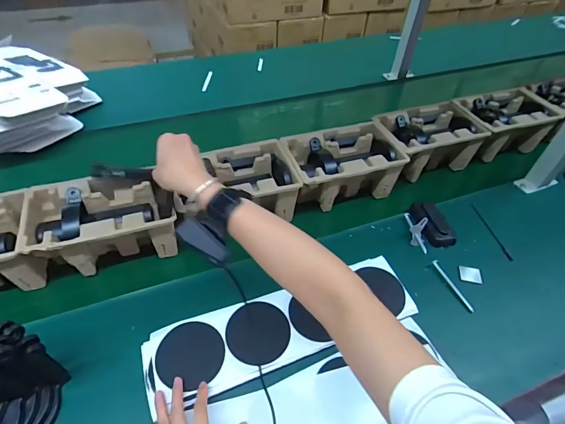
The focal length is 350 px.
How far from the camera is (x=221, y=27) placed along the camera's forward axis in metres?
1.906

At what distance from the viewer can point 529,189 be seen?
78.6 centimetres

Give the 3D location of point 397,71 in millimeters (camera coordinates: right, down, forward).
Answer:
(375, -457, 1129)

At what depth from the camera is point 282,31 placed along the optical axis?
1.785 meters

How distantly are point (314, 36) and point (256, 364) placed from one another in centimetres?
181.8

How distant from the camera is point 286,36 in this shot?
180.5 cm

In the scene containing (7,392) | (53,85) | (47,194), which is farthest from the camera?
(53,85)

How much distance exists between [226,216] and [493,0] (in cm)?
263.8

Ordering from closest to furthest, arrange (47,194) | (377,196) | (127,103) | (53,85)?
(47,194)
(377,196)
(53,85)
(127,103)

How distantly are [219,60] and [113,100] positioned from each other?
391mm

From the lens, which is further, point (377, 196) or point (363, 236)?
point (377, 196)

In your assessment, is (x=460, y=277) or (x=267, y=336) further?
(x=460, y=277)

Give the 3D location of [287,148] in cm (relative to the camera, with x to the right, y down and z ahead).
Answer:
(1.0, -12.5, 68.4)

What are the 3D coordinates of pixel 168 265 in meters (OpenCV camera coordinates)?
(-0.209, 0.097, 0.637)

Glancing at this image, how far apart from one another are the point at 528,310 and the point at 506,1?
245.5 centimetres

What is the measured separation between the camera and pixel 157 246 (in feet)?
1.972

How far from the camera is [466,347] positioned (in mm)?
535

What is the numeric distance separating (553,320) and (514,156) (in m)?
0.496

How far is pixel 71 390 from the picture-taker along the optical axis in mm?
468

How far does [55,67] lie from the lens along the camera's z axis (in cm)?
95.2

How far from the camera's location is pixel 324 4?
5.878 feet

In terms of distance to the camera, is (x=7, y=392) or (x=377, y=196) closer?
(x=7, y=392)

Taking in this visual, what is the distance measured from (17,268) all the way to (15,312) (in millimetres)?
91
